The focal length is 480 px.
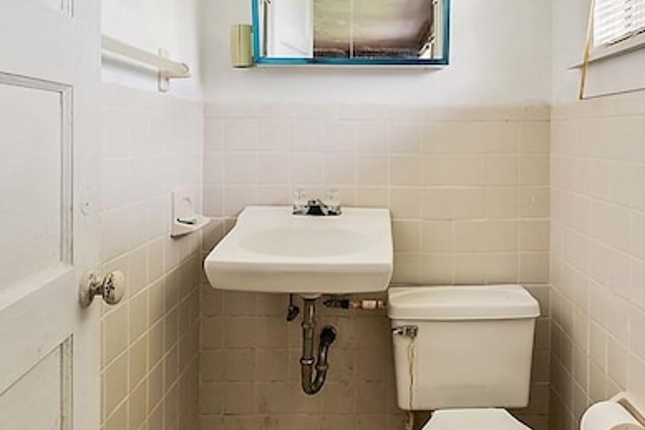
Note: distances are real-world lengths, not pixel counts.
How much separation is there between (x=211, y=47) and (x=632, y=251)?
4.80 ft

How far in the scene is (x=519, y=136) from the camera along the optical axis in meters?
1.61

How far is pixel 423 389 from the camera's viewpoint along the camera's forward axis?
1509 millimetres

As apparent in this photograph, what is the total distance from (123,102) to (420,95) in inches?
37.5

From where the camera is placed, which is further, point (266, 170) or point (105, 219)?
point (266, 170)

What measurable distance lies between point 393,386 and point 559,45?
1.32 meters

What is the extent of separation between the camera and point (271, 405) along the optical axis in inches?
71.9

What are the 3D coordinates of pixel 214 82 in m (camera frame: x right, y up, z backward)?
(-0.37, 0.48, -1.72)

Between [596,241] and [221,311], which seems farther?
[221,311]

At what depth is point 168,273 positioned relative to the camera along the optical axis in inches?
59.1

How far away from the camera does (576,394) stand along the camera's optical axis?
148 centimetres

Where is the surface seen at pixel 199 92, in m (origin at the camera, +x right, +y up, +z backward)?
(-0.42, 0.43, -1.69)

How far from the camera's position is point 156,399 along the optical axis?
1.46 meters

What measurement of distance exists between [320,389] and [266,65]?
3.75ft

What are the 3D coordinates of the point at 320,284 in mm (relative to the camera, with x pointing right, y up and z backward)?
(3, -178, -1313)

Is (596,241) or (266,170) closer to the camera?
(596,241)

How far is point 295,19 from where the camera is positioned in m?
1.64

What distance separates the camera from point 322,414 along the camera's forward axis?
1808 mm

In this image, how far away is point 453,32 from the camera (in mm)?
1607

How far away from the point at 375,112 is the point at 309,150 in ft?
0.89

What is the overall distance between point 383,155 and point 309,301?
553 mm
